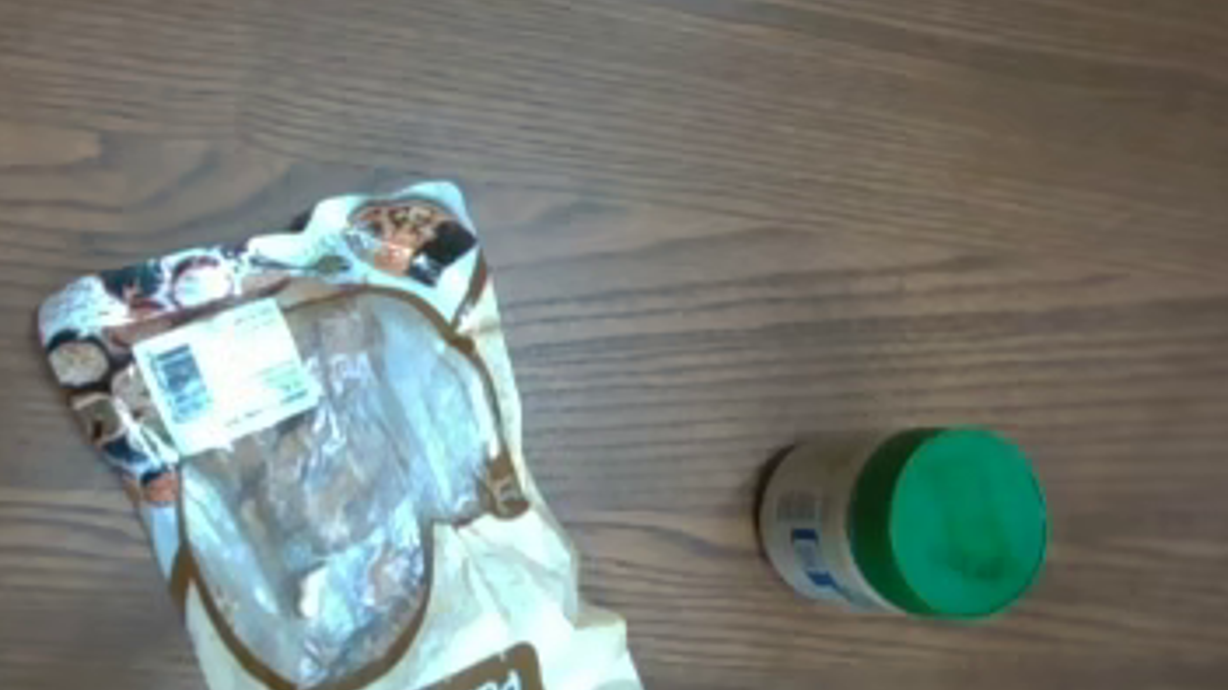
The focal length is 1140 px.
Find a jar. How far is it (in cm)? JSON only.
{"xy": [904, 513], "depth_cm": 37.4}
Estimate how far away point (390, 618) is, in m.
0.383
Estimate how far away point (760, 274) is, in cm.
45.9
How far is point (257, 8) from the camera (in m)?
0.405
